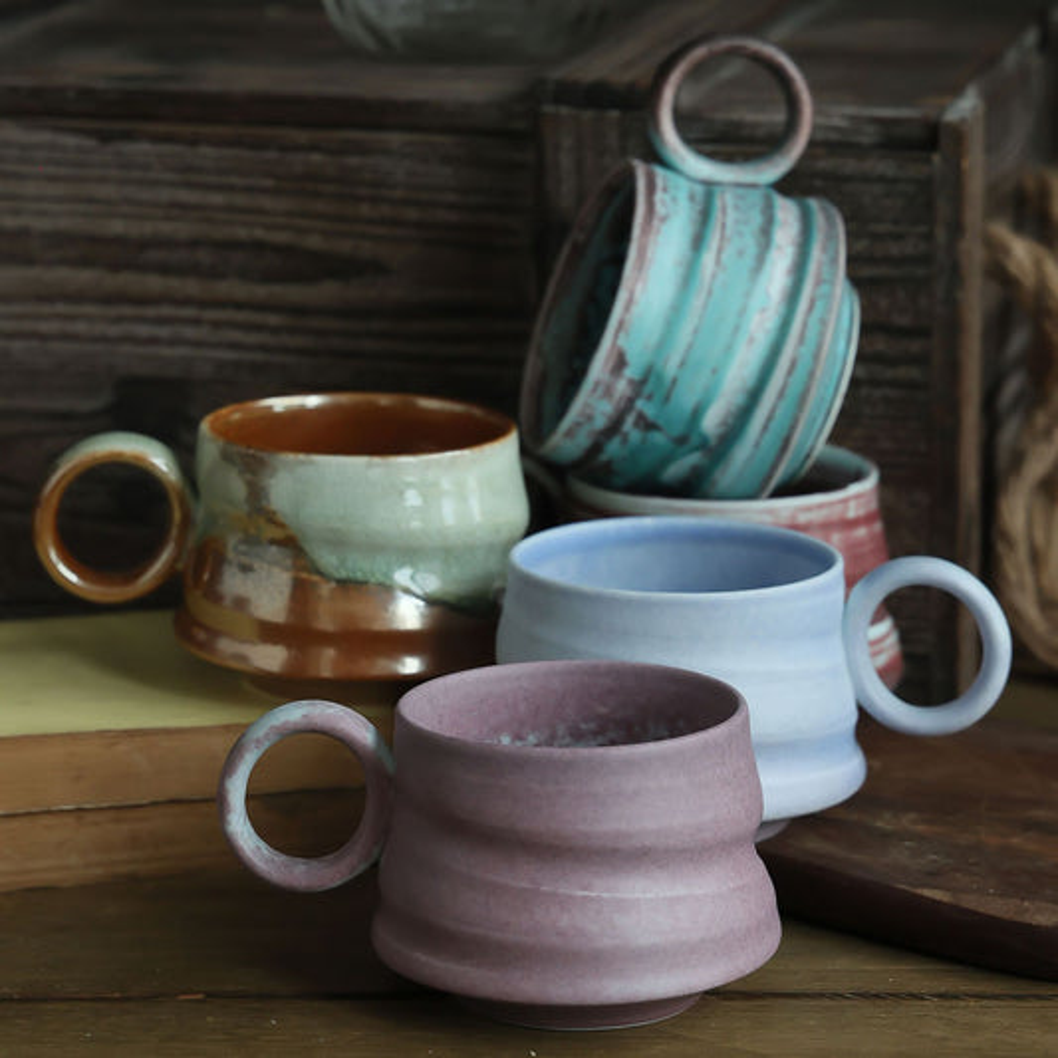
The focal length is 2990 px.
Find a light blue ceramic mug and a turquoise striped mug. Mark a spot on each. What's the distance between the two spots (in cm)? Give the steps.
Light blue ceramic mug: at (743, 632), depth ≈ 71.8 cm
Turquoise striped mug: at (695, 316), depth ≈ 78.9 cm
Difference in the image plane ≈ 8.1 cm
Depth difference = 78.9 - 71.8 = 7.1 cm
Total distance = √(difference in the image plane² + depth difference²) = √(8.1² + 7.1²) = 10.8 cm
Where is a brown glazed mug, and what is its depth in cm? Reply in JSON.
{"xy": [320, 532], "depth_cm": 77.1}
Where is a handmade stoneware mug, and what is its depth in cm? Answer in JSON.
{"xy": [548, 836], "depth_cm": 65.6}
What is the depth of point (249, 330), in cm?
89.4
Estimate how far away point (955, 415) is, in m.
0.855
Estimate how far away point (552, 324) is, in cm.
85.6
